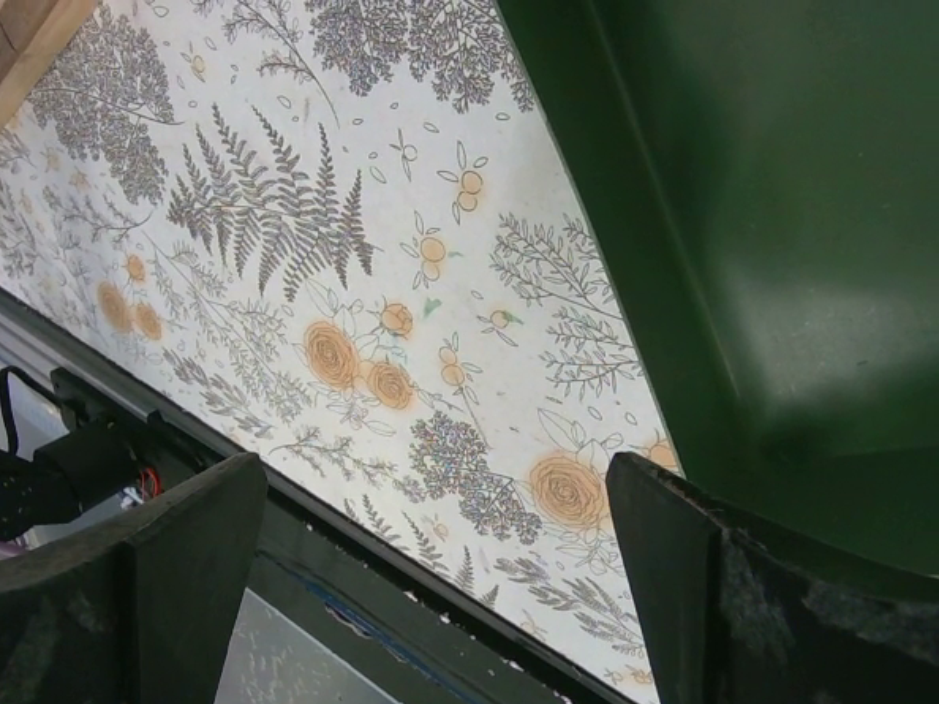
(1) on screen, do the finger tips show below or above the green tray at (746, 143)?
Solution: The finger tips appear below the green tray at (746, 143) in the photo.
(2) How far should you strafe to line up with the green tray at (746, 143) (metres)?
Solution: Measured sideways from the fingers, the position of the green tray at (746, 143) is 0.098 m to the right.
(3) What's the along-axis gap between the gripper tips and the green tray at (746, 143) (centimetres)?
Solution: The green tray at (746, 143) lies ahead of the gripper tips, along the gripper axis, by 10.0 cm.
